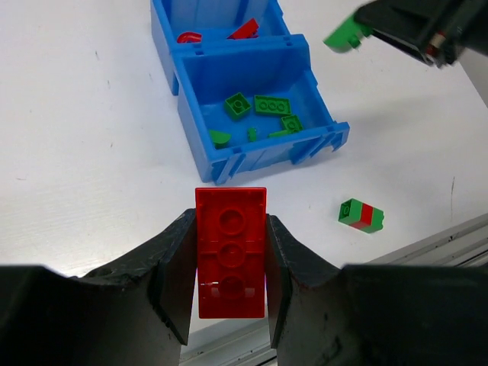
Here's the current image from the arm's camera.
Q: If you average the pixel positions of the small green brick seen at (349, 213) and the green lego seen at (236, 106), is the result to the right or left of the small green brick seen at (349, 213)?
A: Left
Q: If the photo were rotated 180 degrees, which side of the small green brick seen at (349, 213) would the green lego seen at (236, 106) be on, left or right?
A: Right
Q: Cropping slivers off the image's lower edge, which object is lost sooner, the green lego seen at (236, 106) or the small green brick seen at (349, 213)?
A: The small green brick
